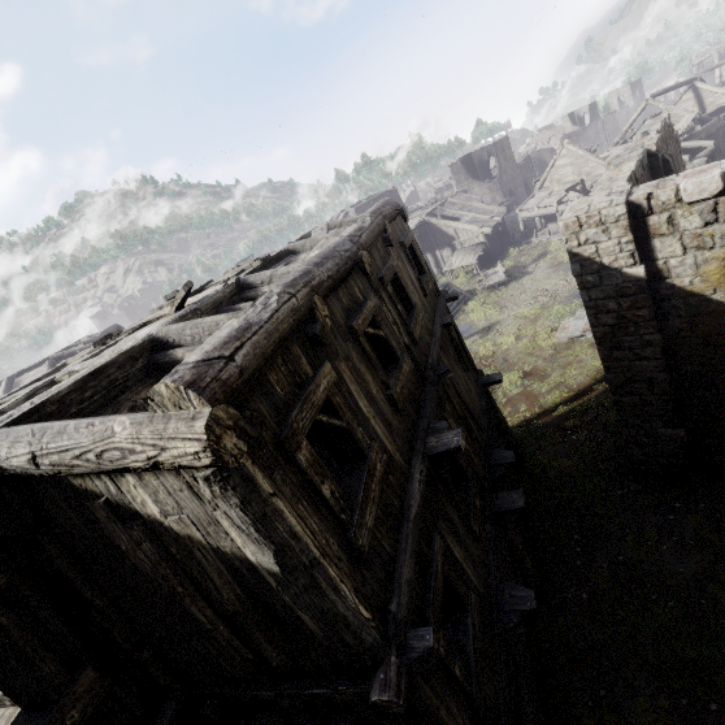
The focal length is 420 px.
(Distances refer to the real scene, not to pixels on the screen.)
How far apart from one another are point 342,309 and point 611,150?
141ft

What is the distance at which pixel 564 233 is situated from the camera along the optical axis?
8694 millimetres

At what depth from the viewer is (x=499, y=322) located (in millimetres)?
24416

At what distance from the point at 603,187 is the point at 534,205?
88.8 feet

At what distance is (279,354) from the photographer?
13.0ft

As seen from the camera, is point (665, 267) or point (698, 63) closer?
point (665, 267)

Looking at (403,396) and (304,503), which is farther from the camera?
(403,396)

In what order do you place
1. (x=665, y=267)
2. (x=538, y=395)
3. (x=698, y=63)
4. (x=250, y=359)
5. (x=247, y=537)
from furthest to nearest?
(x=698, y=63) → (x=538, y=395) → (x=665, y=267) → (x=250, y=359) → (x=247, y=537)

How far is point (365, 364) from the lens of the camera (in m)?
5.60

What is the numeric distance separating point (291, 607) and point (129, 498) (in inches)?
61.2

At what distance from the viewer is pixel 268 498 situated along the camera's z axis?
3.16m

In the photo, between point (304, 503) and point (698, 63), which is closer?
point (304, 503)

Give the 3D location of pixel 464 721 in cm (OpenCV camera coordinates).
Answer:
(108, 376, 449)

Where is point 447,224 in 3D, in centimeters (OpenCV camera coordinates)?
(763, -1240, 3629)

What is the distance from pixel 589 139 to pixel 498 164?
38600mm

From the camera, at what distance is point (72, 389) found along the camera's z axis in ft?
14.3

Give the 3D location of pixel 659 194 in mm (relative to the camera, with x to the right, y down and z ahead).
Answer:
(5647, -3203, 7523)

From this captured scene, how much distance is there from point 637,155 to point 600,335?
5.04 meters

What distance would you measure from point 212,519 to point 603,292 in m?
9.03

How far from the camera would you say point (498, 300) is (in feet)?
89.9

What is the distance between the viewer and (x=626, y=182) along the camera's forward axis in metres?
8.77

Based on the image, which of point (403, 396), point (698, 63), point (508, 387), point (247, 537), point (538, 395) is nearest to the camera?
point (247, 537)

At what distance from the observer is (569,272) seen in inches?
1023
